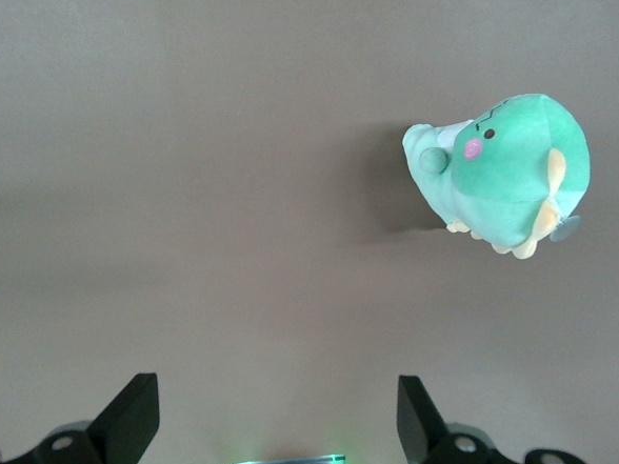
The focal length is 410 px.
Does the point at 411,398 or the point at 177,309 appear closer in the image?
the point at 411,398

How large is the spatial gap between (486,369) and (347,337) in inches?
8.66

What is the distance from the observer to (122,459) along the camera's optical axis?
12.0 cm

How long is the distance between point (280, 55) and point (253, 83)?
0.041m

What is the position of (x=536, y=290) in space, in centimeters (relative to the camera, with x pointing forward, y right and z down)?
(55.3, 31.0, 8.1)

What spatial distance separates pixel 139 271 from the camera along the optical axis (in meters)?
0.501

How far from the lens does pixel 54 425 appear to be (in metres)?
0.573

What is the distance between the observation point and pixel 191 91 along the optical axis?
43.4 centimetres

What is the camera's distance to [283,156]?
46.5cm

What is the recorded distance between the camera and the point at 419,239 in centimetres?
51.3

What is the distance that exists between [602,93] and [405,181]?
0.801ft

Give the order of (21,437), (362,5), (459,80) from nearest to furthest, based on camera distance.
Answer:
(362,5), (459,80), (21,437)

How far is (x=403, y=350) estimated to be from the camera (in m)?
0.571

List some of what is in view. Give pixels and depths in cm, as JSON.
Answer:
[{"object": "green plush dinosaur", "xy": [506, 173], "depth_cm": 31.0}]

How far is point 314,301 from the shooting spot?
1.750 ft

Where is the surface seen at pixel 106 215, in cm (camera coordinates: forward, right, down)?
(47.3, -23.7, -2.0)

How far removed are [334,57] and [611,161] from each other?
36.3 cm

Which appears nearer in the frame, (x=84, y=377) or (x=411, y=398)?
(x=411, y=398)
